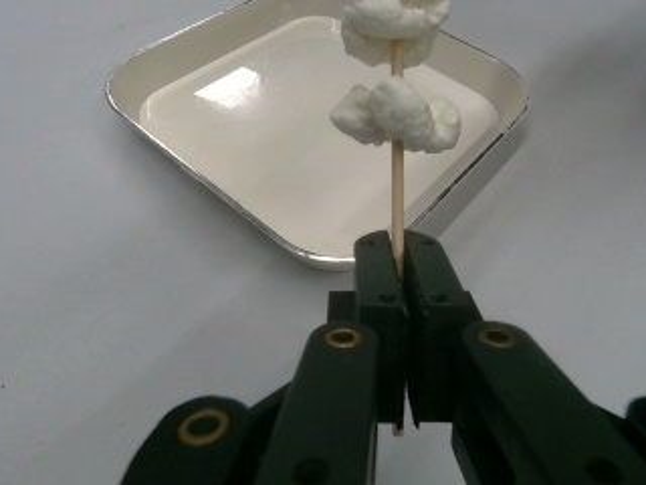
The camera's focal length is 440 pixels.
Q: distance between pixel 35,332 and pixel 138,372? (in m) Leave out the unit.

0.038

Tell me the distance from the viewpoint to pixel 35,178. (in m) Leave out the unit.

0.182

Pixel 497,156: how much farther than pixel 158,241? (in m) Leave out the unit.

0.034

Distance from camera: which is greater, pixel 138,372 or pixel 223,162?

pixel 223,162

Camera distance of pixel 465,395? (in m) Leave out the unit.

0.067

